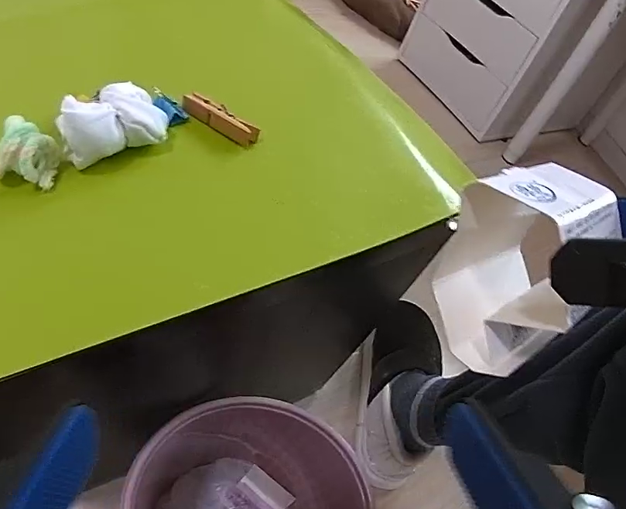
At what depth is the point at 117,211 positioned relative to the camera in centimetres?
25.4

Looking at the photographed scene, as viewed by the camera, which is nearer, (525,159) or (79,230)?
(79,230)

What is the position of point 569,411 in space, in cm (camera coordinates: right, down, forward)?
(18.9, 11.0, 29.8)

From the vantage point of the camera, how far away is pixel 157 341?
0.24m

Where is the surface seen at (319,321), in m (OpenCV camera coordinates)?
(0.005, 0.052, 0.366)

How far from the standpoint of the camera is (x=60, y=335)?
0.669ft

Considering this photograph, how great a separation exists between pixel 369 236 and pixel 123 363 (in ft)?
0.54

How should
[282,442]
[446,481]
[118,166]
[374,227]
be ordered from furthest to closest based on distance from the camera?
1. [446,481]
2. [282,442]
3. [374,227]
4. [118,166]

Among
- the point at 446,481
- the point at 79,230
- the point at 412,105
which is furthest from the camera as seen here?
the point at 412,105

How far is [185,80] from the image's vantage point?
340 millimetres

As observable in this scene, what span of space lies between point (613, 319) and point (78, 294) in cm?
33.6

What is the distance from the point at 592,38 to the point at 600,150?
2.113 ft

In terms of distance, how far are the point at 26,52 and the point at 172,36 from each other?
5.07 inches

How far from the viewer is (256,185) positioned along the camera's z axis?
294mm

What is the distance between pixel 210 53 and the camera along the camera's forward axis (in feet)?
1.22

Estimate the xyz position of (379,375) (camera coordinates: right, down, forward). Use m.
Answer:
(0.092, 0.162, 0.626)

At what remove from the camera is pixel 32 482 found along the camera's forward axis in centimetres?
7.2

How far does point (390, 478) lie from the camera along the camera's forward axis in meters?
0.56

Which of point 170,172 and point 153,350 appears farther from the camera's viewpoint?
point 170,172

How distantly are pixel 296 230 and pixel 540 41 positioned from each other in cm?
90.8

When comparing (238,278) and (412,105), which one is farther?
(412,105)

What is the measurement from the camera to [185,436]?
395 millimetres

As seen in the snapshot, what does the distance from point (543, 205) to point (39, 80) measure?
0.34 meters
